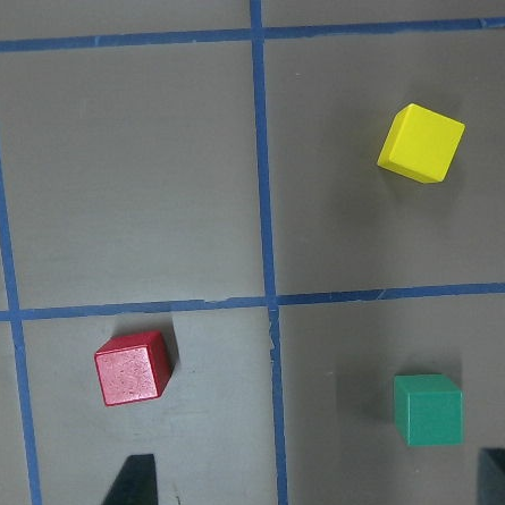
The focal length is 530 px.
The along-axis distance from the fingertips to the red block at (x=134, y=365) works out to 11.2 inches.
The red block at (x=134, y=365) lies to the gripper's left.
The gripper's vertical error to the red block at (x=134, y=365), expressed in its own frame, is 2.1 inches down.
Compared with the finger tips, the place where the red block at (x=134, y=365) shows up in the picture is higher.
